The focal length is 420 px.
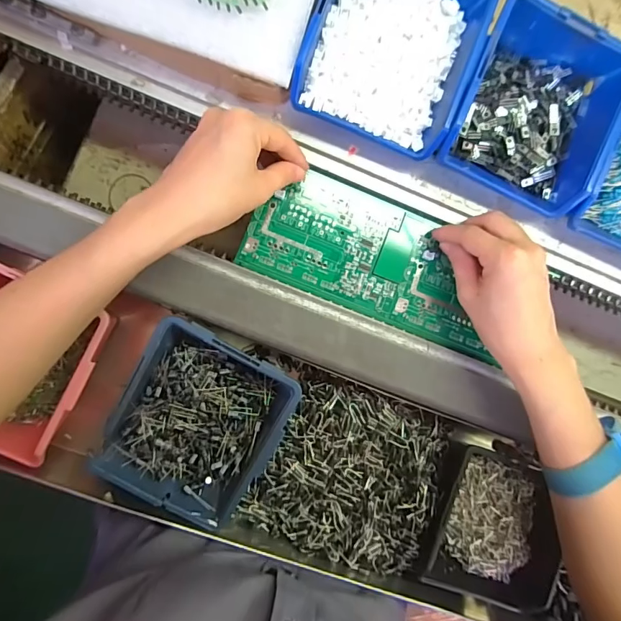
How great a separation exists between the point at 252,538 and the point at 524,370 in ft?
0.838

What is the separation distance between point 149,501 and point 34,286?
191 millimetres

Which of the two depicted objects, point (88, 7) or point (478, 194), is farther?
point (478, 194)

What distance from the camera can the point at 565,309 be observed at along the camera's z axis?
1.553 feet

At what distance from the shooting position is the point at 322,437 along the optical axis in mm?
367

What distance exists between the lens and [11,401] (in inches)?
10.82

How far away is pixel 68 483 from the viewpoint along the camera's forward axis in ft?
1.292

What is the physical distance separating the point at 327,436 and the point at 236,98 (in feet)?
0.941

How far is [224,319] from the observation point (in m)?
0.330

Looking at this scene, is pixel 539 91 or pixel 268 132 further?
pixel 539 91

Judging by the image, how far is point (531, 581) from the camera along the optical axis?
370 mm

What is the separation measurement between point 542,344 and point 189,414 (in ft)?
0.881

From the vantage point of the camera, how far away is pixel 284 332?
1.089 feet

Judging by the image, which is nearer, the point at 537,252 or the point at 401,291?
the point at 537,252

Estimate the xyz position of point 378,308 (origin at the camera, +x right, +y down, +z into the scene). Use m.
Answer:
(0.057, -0.003, 0.347)

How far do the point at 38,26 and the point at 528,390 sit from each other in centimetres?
44.1

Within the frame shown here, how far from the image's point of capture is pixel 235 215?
0.889 ft

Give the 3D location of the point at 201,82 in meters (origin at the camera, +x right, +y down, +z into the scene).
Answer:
(-0.084, -0.177, 0.315)

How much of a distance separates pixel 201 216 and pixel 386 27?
0.655 feet

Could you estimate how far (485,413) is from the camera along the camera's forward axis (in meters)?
0.350

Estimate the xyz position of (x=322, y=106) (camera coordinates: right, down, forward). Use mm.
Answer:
(10, -152, 300)
